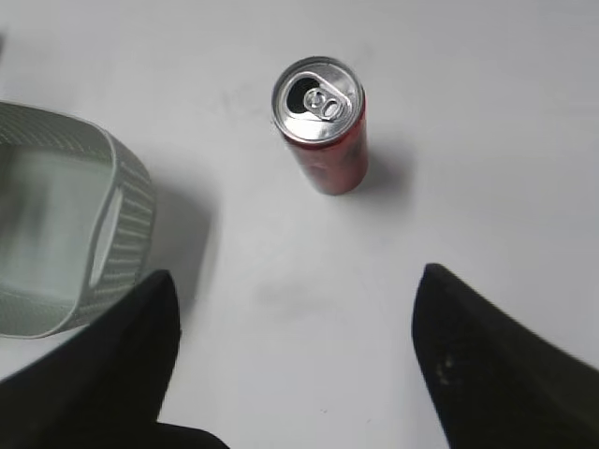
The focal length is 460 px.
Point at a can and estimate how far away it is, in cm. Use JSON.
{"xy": [319, 98], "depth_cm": 26.8}
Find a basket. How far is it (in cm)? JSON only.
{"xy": [78, 196], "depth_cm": 43.5}
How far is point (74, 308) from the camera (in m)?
0.298
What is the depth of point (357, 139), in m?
0.279
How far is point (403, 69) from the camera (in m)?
0.411
